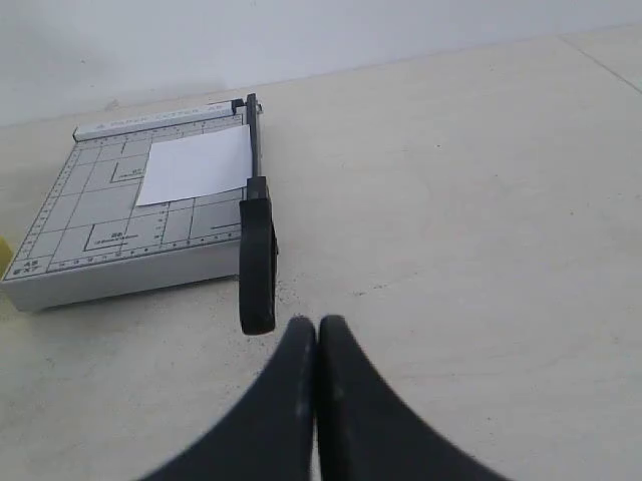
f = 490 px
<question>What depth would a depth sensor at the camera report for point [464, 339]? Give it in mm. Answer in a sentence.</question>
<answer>In camera coordinates, point [464, 339] has a depth of 308 mm.</answer>
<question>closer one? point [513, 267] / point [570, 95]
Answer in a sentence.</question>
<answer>From the camera's viewpoint, the closer of point [513, 267] and point [570, 95] is point [513, 267].</answer>
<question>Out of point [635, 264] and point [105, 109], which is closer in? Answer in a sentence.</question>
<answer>In the comparison between point [635, 264] and point [105, 109], the closer to the camera is point [635, 264].</answer>
